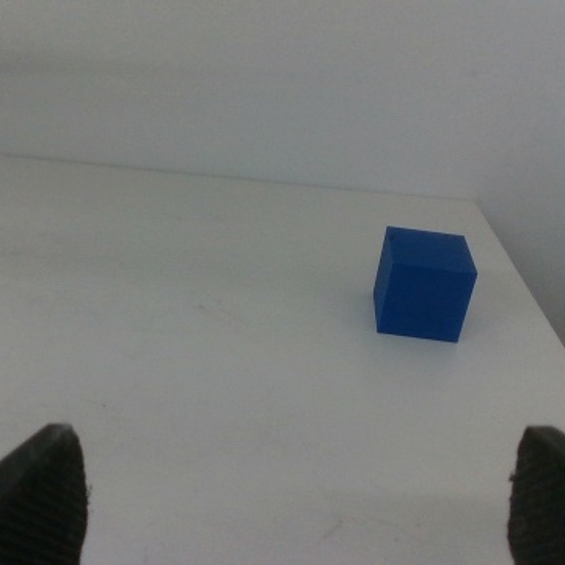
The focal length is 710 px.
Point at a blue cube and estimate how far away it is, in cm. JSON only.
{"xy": [422, 283], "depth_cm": 43.1}
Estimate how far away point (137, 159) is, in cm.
64.9
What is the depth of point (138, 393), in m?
0.375
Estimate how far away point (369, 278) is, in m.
0.516
